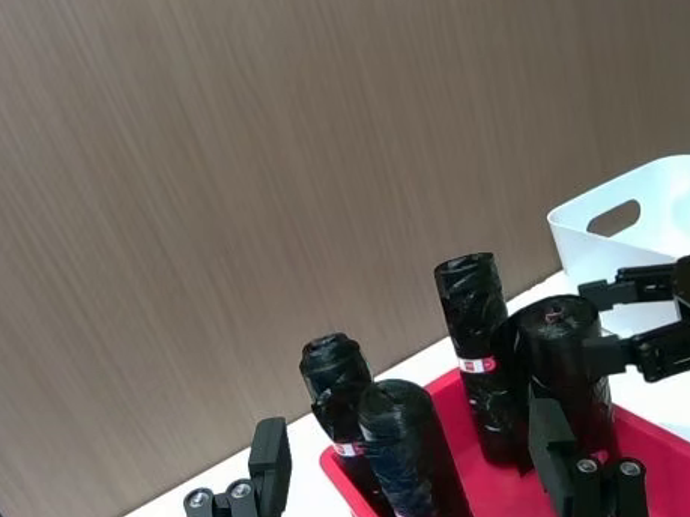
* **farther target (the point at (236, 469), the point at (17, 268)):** the point at (236, 469)
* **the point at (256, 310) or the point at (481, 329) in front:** the point at (481, 329)
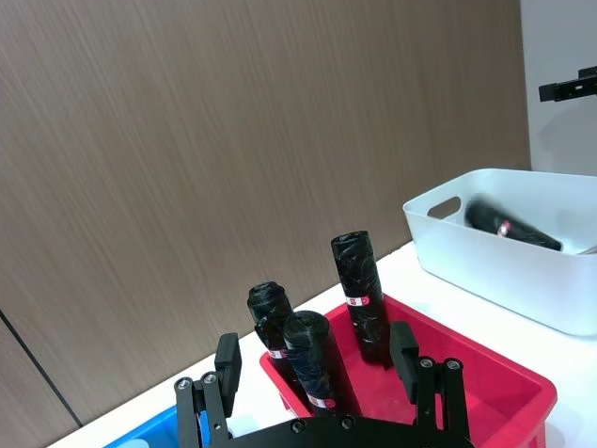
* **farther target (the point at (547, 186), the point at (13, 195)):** the point at (547, 186)
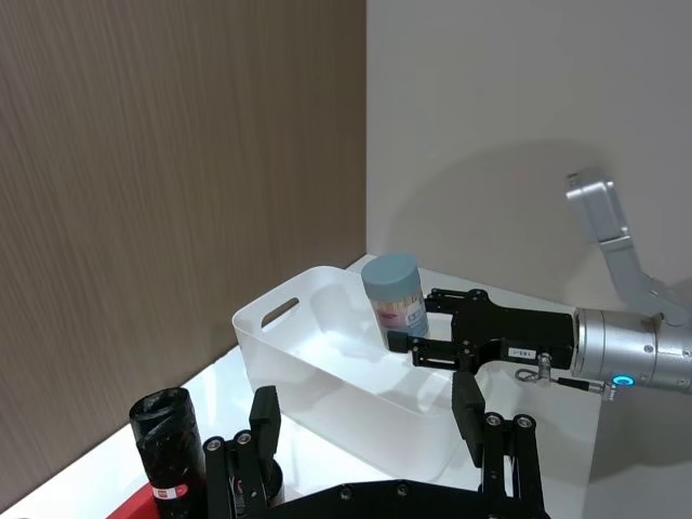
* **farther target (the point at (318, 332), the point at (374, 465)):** the point at (318, 332)
